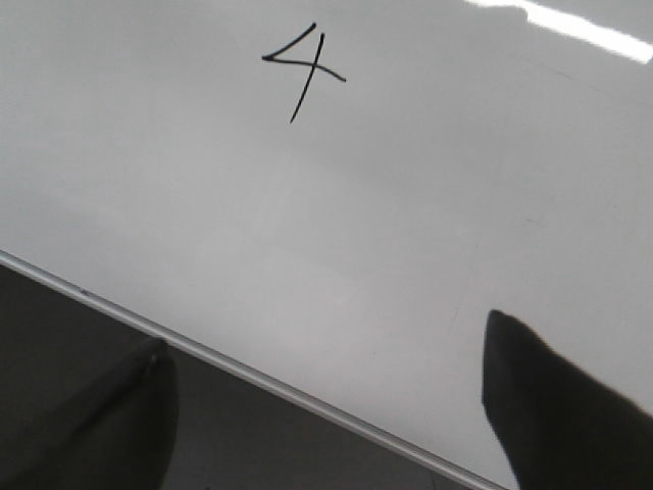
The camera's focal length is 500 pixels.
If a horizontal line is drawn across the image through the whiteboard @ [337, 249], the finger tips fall below it.
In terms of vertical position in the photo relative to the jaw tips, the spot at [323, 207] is further up.
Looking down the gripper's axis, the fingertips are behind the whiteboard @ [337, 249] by 0.30 m.
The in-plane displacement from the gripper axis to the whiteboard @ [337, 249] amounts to 0.01 m right and 0.09 m down.
